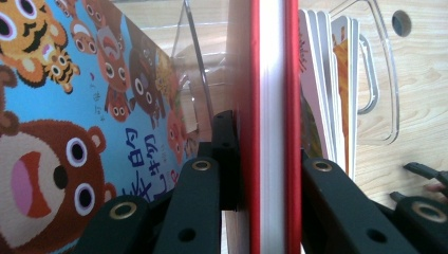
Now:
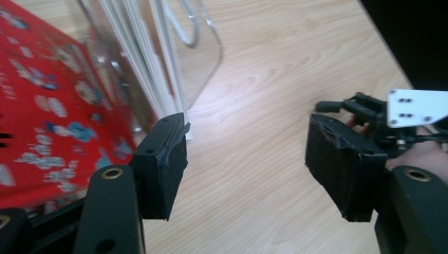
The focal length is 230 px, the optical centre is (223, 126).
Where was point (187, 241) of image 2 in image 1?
out of view
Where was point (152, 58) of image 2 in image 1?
[341, 137]
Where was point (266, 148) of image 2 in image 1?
hidden
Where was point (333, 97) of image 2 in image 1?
[425, 159]
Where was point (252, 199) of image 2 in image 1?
hidden
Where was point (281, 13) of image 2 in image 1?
[408, 57]
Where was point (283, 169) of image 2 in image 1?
hidden
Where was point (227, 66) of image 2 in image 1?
hidden
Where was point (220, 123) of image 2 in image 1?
hidden
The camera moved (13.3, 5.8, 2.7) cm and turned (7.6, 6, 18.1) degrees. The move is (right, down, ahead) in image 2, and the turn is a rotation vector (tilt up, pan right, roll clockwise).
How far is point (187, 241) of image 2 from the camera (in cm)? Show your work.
Same point in image 1: out of view, so can't triangulate
Depth ≈ 27.1 cm
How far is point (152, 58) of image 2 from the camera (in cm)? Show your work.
Same point in image 1: (341, 137)
Lens distortion: small
With the camera's turn undone = (341, 137) rotated by (-7.6, -6, -18.1) degrees = (315, 134)
Disparity in x = 315 - 152 = 163 px
Pixels from centre = 315 - 223 = 92 px
Depth = (focal length × move right - pixels from centre × move ahead) / disparity = (230 × 13.3 - 92 × 2.7) / 163 = (3059 - 248.4) / 163 = 2810.6 / 163 = 17.2 cm
